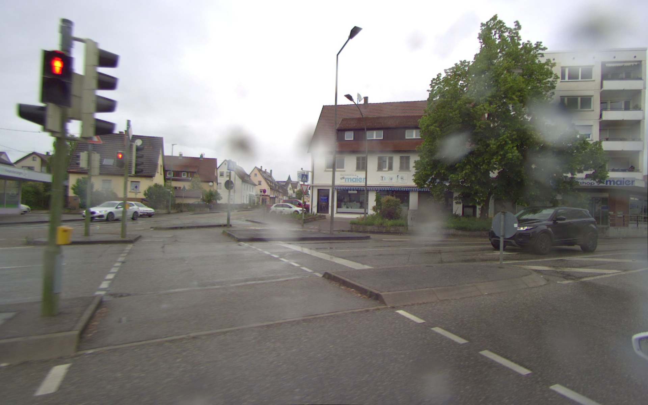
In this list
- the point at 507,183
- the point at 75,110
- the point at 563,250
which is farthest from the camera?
the point at 507,183

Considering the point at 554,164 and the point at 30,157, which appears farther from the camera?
the point at 30,157

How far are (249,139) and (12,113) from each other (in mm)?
17248

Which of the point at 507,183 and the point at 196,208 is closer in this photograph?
the point at 507,183

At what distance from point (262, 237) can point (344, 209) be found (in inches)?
840

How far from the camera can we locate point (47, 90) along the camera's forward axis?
350cm

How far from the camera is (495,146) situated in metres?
20.4

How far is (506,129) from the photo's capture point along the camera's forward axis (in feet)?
66.7

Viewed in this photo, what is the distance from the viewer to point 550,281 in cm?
666

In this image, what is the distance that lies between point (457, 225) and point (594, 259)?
36.4 ft

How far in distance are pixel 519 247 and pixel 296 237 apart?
27.6 ft

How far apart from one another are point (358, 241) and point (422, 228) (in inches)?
378

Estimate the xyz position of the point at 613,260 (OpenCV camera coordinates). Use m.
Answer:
(8.21, 1.53, 9.52)

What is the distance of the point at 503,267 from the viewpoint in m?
7.12

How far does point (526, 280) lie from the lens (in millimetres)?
6584

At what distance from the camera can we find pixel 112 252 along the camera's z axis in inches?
344

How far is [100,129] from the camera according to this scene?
3.90 m

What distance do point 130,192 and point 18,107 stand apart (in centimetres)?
4427

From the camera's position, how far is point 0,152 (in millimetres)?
79281

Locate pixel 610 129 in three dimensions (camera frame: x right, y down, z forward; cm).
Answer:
(2829, -726, 3314)

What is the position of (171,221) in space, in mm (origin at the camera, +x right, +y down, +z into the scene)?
(-9138, 921, 19621)

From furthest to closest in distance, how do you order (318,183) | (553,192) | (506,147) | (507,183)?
(318,183) → (553,192) → (507,183) → (506,147)
